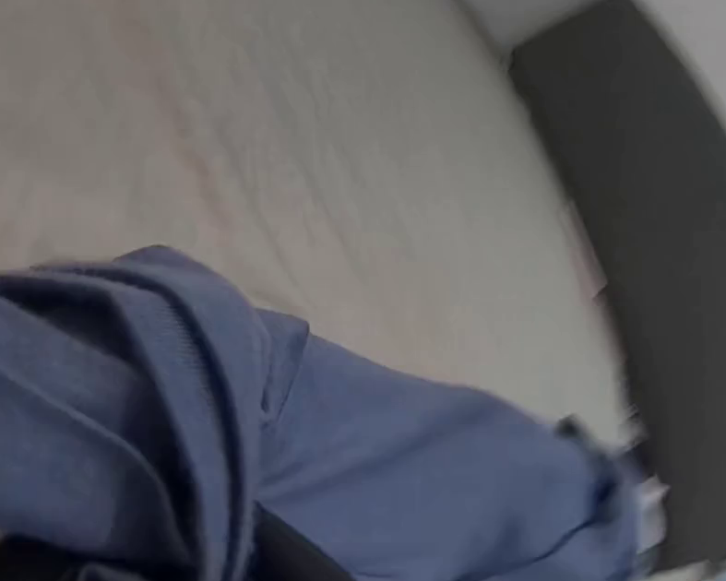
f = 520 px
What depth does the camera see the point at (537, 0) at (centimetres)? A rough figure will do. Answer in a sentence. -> From where the picture was taken, the point at (537, 0) is about 148cm away.
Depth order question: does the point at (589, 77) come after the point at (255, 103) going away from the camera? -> Yes.
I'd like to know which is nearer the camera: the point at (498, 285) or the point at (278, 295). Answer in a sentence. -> Of the point at (498, 285) and the point at (278, 295), the shallower in depth is the point at (278, 295).
